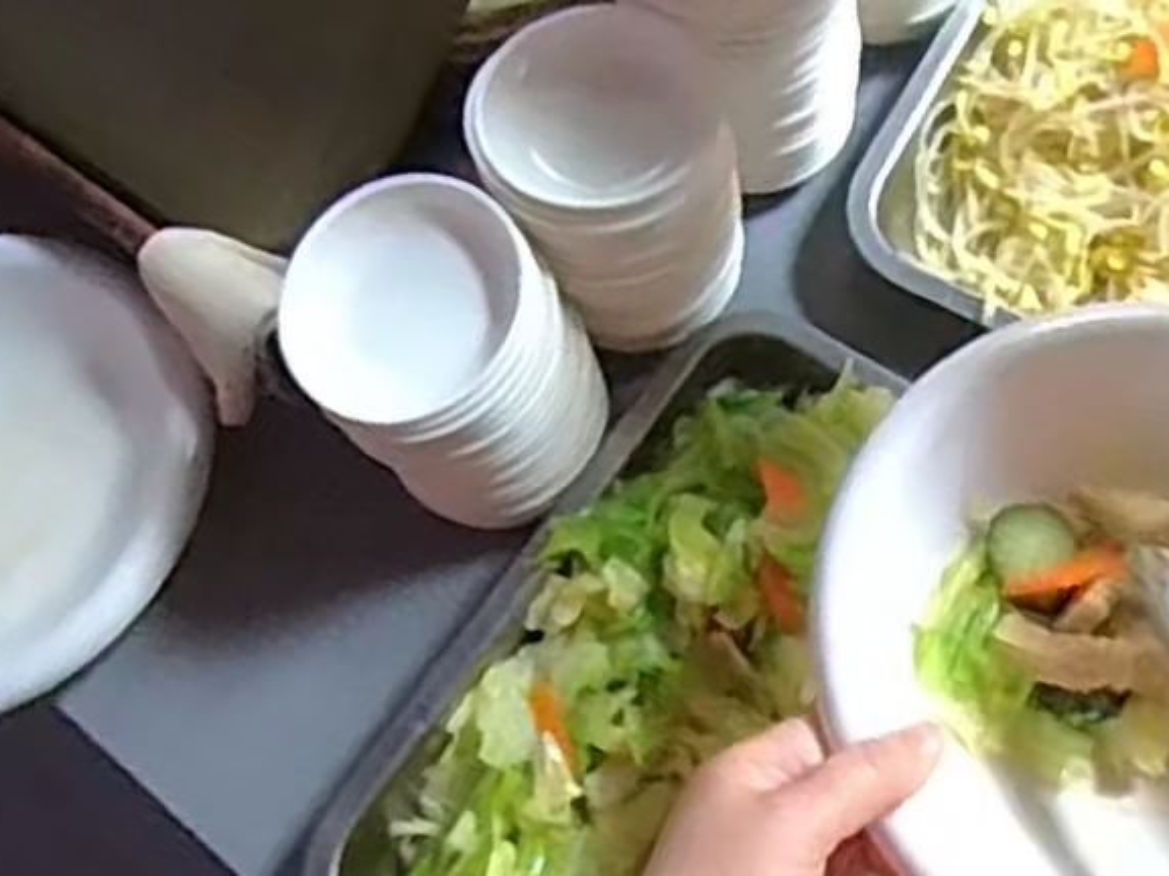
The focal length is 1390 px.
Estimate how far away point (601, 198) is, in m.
0.50
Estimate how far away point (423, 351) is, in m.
0.48
